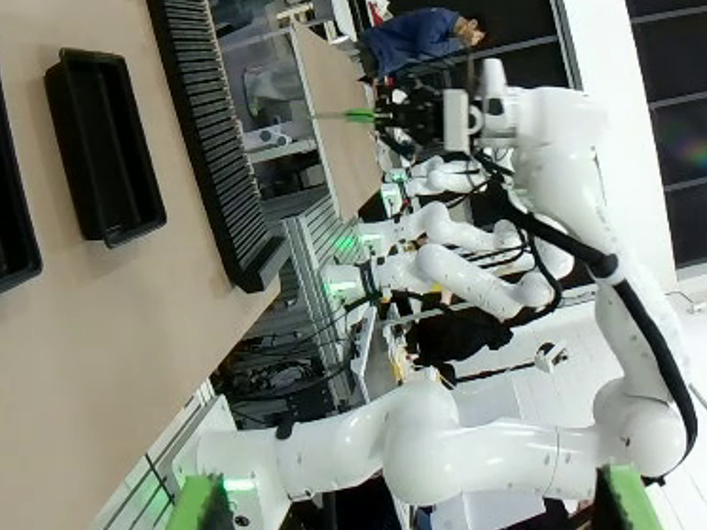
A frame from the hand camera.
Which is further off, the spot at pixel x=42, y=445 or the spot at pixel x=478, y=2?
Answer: Looks like the spot at pixel x=478, y=2.
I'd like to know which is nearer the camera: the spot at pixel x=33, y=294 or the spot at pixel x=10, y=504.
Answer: The spot at pixel x=10, y=504 is closer.
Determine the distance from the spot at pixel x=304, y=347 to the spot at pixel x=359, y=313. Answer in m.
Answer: They're about 0.24 m apart.
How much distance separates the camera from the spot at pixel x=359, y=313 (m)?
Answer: 2.25 m or so.
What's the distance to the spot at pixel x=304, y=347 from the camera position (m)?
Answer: That's 2.11 m.
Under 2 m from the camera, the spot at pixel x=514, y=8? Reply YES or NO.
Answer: NO
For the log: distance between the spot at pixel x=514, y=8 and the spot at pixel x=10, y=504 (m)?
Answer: I get 5.06 m.
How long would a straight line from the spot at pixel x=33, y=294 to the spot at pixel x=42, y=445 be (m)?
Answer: Somewhere around 0.12 m.
